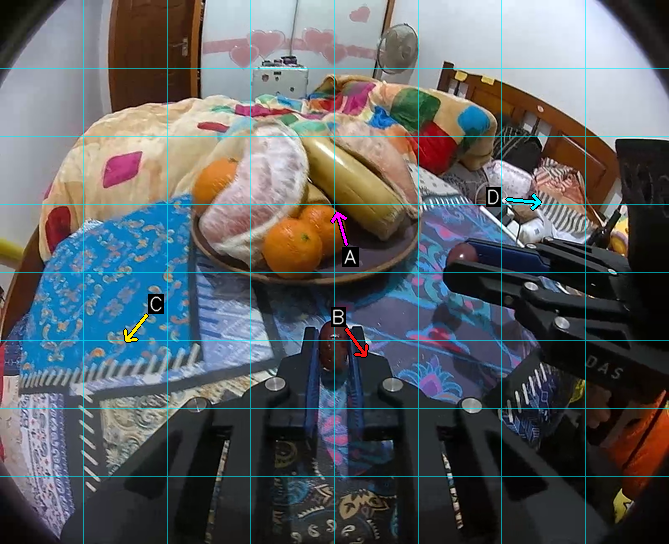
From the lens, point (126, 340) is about 121mm away.
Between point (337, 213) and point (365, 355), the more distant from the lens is point (337, 213).
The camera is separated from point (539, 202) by 722mm.
